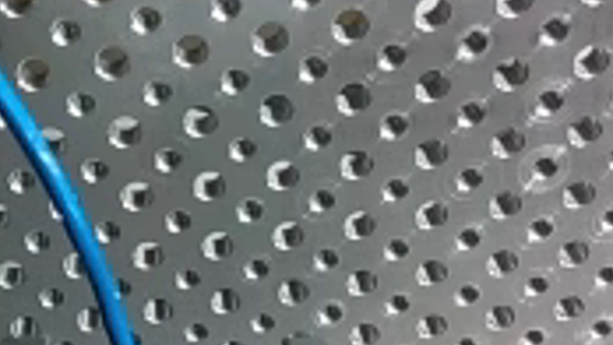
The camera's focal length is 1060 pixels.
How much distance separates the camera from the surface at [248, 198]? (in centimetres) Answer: 28.9 centimetres, roughly.
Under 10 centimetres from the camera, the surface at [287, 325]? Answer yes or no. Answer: No.
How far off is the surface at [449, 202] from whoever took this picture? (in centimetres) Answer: It's roughly 30.1 centimetres from the lens.
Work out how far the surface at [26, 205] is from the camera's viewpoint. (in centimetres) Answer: Estimated at 27.9 centimetres.
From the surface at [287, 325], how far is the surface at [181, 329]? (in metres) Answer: About 0.031 metres apart.
